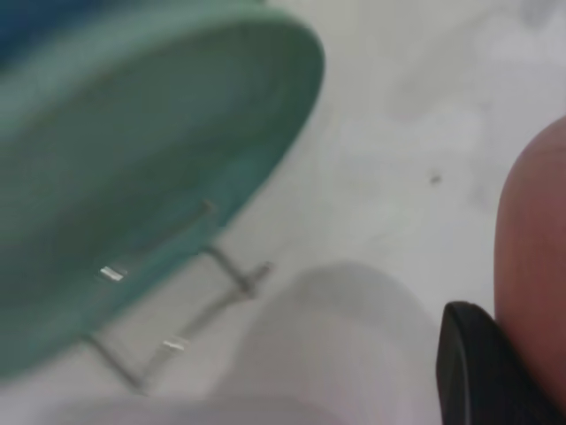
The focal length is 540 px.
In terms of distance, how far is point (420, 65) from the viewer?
414 mm

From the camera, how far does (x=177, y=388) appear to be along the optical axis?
0.30m

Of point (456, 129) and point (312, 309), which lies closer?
point (312, 309)

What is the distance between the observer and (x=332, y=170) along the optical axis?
14.44 inches

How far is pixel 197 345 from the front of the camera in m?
0.31

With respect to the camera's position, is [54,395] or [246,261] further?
[246,261]

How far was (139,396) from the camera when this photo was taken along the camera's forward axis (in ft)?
0.97

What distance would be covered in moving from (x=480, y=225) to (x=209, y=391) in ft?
0.70

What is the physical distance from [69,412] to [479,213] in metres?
0.28

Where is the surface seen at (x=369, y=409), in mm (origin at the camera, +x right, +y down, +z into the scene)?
(47, 112, 320)

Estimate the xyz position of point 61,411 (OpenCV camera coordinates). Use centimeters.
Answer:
(-11.8, 10.0, 28.5)

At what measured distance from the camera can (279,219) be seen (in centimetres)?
34.6

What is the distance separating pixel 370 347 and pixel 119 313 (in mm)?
149

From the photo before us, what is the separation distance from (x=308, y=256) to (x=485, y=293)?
122mm

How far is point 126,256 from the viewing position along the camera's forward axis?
28.8 cm

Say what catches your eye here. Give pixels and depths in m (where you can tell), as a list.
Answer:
- teal plate (151, 168)
- rack (246, 289): 0.327 m

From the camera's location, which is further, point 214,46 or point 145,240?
point 145,240

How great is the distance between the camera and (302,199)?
13.94 inches
